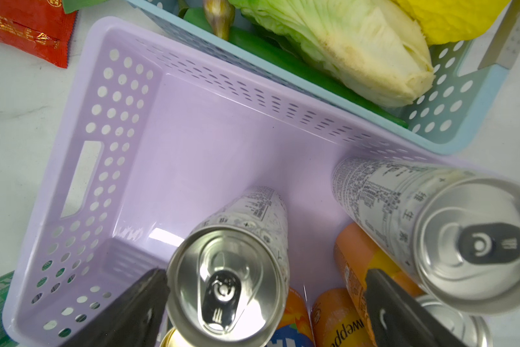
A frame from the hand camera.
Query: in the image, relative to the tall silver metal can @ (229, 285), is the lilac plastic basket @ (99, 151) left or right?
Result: left
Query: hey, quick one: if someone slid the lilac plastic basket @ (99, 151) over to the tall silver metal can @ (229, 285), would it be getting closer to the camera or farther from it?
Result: closer
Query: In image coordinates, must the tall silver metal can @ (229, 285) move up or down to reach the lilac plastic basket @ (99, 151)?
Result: up
